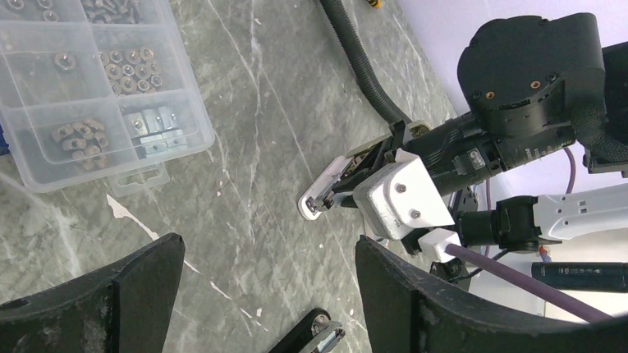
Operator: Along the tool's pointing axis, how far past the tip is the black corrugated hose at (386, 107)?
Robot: roughly 35.6 cm
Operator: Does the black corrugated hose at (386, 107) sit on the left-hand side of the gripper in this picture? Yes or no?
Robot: no
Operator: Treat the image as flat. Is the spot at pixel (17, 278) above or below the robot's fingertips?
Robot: below
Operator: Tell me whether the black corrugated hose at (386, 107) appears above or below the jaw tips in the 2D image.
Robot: above
